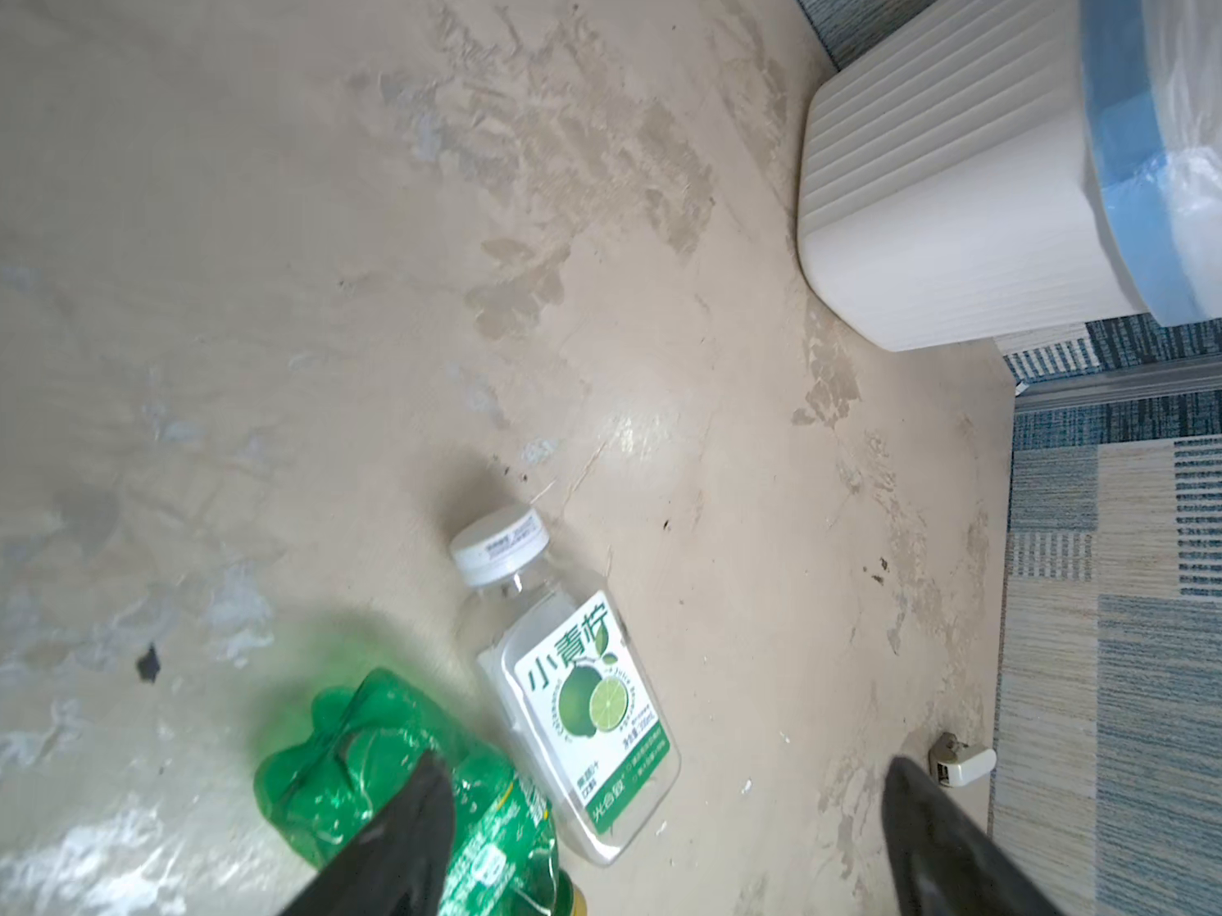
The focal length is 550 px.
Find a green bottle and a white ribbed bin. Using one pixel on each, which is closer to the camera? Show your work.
Green bottle: at (510, 899), depth ~ 22.6 cm
White ribbed bin: at (952, 233), depth ~ 36.6 cm
Comparison: 22.6 < 36.6
Closer: green bottle
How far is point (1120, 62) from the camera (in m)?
0.286
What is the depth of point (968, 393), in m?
0.722
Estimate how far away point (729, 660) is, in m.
0.377
